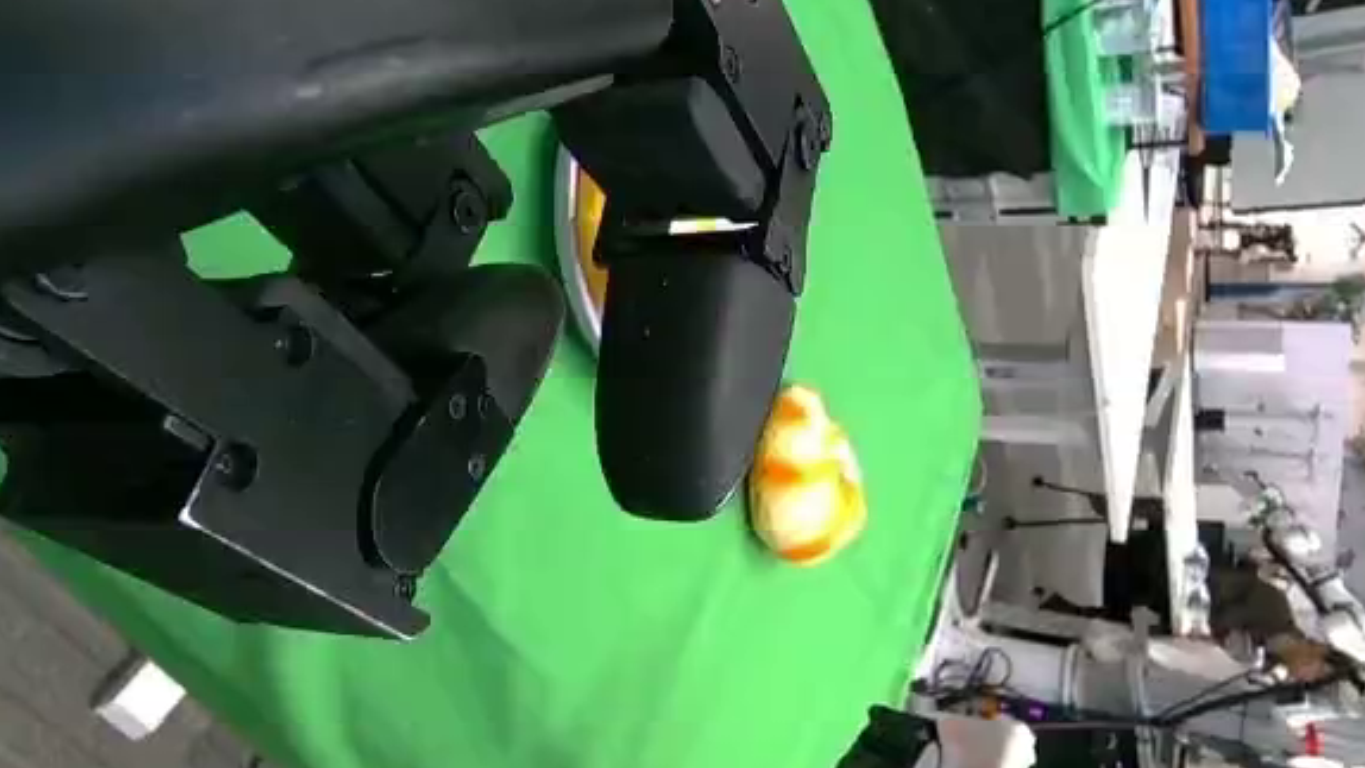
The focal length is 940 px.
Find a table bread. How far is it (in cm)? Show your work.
Position in the image: (804, 474)
Endpoints: (807, 388), (807, 564)
Apparent size = 564 - 388 = 176 px
Physical size ~ 10.2 cm
Depth = focal length * physical size / apparent size = 940 * 10.2 / 176 = 54.5 cm
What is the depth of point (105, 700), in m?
0.912
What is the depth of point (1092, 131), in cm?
105.9
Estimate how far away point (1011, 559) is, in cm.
259.6
